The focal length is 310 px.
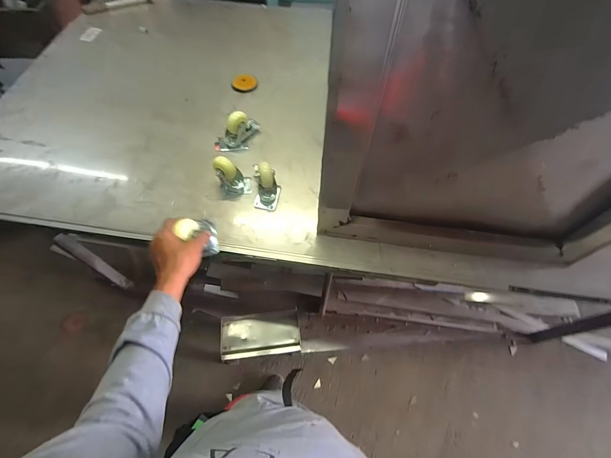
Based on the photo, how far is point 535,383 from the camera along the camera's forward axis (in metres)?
1.367

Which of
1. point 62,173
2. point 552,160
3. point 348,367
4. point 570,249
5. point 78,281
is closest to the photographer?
point 552,160

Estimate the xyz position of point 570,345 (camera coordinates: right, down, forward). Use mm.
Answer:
(1181, 522, 1386)

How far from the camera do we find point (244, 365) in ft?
4.435

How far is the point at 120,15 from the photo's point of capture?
3.991 feet

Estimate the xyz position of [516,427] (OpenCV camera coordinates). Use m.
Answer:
(0.843, 0.795, 1.243)

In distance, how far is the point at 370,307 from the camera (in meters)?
1.450

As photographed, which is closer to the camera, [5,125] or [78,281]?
[5,125]

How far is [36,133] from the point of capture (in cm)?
93.5

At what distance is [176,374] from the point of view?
52.59 inches

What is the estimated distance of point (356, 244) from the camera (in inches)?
33.42

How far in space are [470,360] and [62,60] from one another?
1.938m

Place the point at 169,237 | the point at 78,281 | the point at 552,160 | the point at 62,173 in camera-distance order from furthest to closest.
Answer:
the point at 78,281 → the point at 62,173 → the point at 552,160 → the point at 169,237

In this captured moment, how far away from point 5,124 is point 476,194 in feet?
4.398

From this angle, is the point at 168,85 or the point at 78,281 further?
the point at 78,281

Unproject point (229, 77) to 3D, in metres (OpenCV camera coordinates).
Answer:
(-0.270, -0.539, 1.105)

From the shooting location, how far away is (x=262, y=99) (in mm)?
1082

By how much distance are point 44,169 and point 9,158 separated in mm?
106

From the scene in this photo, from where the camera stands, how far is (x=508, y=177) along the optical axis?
2.201ft

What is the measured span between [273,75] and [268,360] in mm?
1162

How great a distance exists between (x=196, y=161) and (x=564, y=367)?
5.700ft

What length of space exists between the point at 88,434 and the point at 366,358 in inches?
48.27

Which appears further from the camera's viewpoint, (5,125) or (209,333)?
(209,333)
